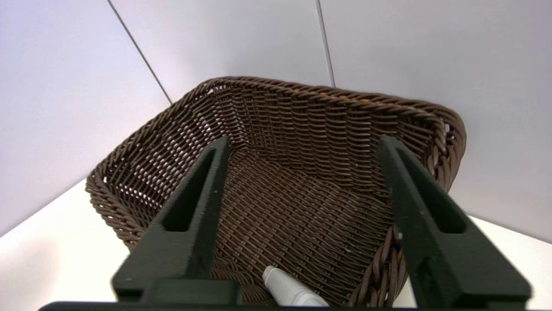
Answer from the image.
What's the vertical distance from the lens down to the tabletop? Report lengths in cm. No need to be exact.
23
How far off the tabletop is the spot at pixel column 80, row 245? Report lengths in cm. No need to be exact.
0
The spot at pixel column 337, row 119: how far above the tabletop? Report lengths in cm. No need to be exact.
9
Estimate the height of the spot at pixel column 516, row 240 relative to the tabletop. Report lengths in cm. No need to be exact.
0
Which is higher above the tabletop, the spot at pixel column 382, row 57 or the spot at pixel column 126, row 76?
spot at pixel column 382, row 57
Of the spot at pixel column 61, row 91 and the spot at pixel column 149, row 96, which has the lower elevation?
spot at pixel column 149, row 96
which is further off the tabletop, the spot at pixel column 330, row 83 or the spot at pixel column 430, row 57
spot at pixel column 430, row 57
